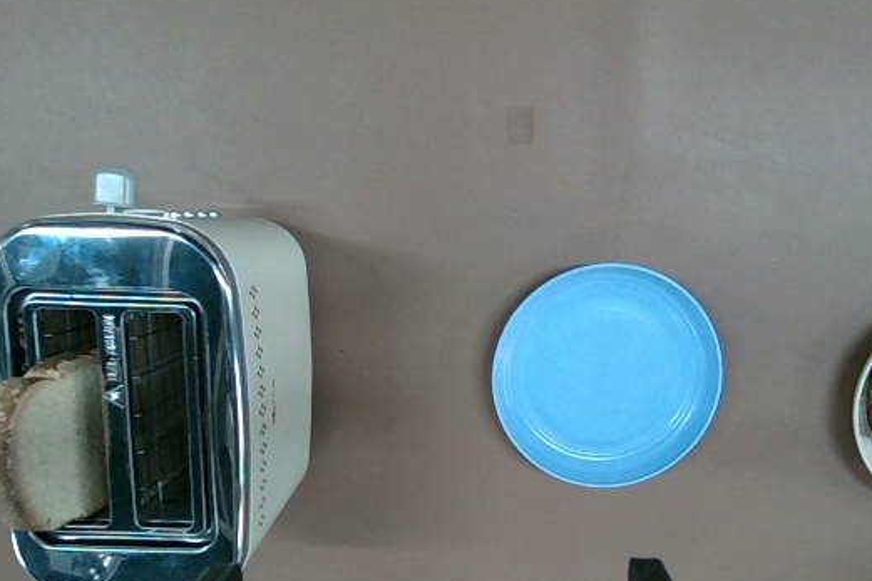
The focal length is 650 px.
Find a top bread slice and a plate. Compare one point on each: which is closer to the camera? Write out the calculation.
Top bread slice: pixel (44, 456), depth ≈ 37.2 cm
Plate: pixel (608, 357), depth ≈ 57.0 cm
Compare the depths: 37.2 < 57.0
Answer: top bread slice
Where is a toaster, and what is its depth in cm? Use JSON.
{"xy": [188, 302], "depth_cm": 38.1}
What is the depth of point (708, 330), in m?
0.55
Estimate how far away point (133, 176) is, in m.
0.54
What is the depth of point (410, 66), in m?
0.53
